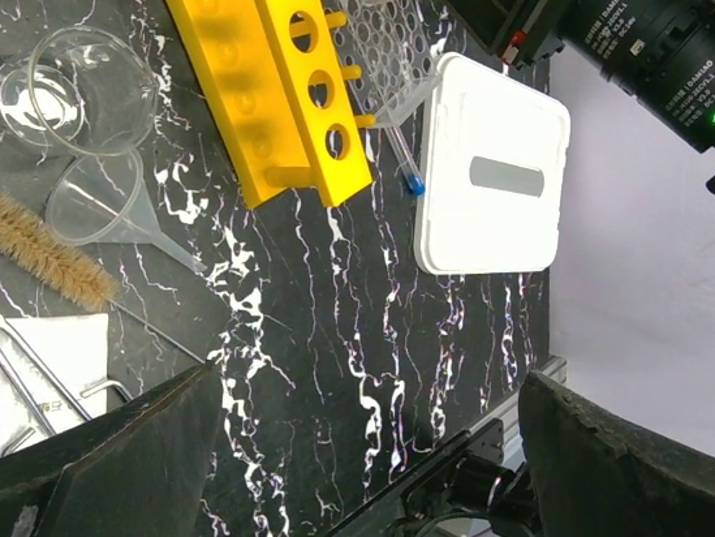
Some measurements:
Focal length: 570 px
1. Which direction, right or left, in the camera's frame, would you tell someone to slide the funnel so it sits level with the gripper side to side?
right
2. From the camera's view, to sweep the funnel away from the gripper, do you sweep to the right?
no
